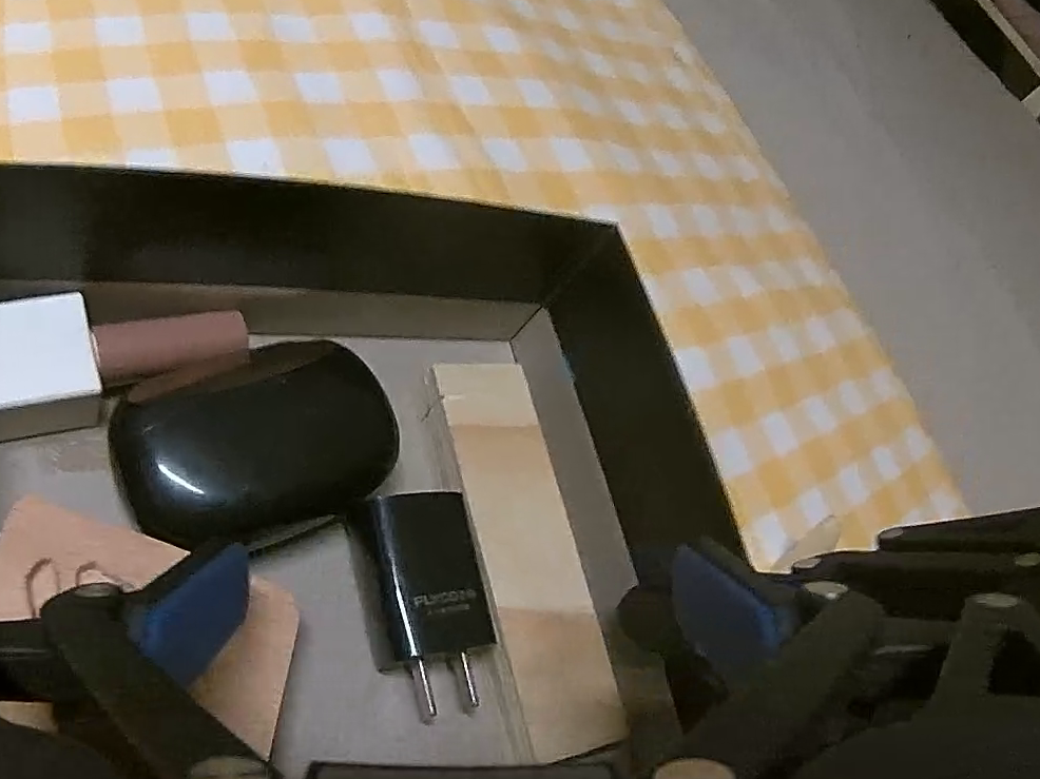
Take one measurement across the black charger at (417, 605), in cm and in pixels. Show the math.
Actual size: about 3.1 cm
Edges: (371, 615), (485, 592)
Size in pixels = sqrt((485 - 371)^2 + (615 - 592)^2) = 116 px
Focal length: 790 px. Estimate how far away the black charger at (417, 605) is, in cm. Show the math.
Distance = focal length * actual size / size in pixels = 790 * 3.1 / 116 = 21.1 cm
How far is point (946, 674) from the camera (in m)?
0.07
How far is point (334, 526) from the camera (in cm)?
21.1
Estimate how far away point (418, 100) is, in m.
0.32
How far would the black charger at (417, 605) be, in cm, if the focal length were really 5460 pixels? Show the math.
Distance = focal length * actual size / size in pixels = 5460 * 3.1 / 116 = 145.9 cm
